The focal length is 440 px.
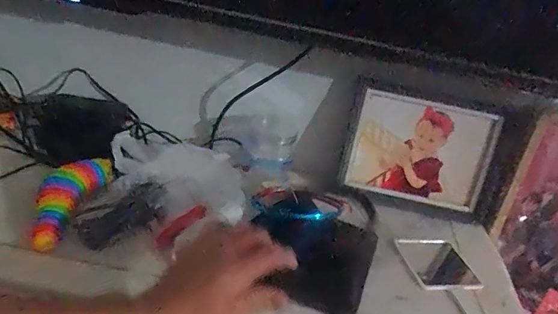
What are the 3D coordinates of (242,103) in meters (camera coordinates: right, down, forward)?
(-0.055, -0.080, 0.665)

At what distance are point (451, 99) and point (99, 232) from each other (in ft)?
1.647

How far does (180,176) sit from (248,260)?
0.244 metres

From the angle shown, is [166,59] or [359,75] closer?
[359,75]

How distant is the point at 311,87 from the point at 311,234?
232 millimetres

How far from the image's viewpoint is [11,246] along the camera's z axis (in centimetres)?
47.3

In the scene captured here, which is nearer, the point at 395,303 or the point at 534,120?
the point at 395,303

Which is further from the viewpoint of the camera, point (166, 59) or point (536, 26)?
point (166, 59)

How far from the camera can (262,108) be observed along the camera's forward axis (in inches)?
26.44

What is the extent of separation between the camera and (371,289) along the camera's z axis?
1.654 ft

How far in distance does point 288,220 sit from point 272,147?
0.149m

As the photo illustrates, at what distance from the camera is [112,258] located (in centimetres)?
49.6

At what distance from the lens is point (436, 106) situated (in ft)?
2.111

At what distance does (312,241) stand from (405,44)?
30.3 cm

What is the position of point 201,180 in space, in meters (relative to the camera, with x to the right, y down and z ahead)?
(-0.102, 0.030, 0.576)

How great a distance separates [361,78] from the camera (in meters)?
0.634

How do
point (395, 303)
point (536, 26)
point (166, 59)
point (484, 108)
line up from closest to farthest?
point (395, 303) < point (536, 26) < point (484, 108) < point (166, 59)

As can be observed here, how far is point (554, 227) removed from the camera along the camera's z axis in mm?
667

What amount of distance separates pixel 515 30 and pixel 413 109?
0.163 m

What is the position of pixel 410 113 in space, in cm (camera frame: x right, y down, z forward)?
(19.4, -6.4, 64.8)

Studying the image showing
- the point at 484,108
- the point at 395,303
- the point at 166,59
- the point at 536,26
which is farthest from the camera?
the point at 166,59

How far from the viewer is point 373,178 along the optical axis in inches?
26.39

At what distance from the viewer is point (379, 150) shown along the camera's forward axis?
662 millimetres
